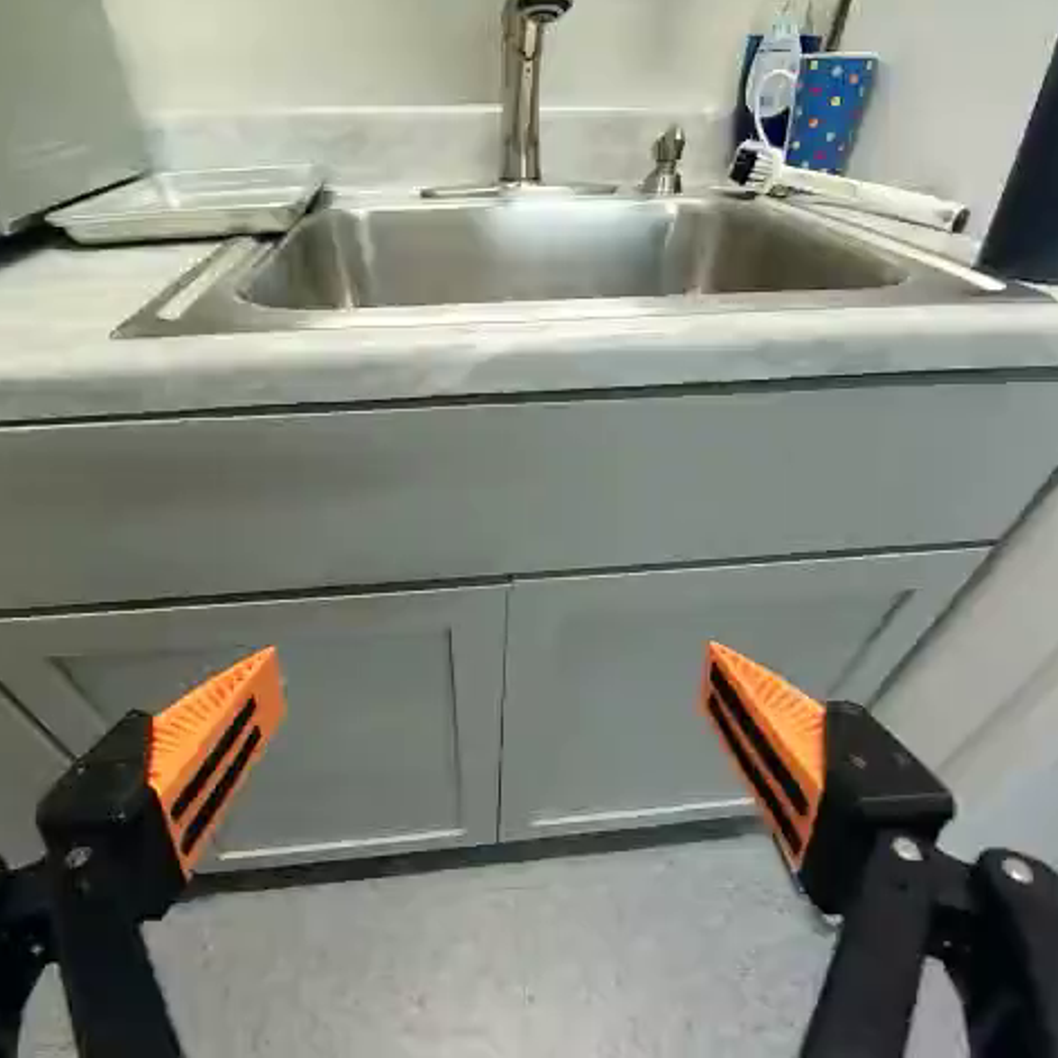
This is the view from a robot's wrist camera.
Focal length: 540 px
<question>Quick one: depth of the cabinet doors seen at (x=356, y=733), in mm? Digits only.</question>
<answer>585</answer>
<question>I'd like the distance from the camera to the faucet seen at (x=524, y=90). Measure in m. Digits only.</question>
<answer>0.641</answer>
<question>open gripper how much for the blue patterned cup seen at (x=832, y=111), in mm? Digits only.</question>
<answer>81</answer>
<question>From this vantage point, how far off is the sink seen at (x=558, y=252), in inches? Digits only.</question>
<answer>27.9</answer>
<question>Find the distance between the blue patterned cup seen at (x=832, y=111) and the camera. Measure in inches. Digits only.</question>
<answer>24.3</answer>
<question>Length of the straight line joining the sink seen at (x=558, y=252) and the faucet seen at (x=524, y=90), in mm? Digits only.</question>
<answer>182</answer>
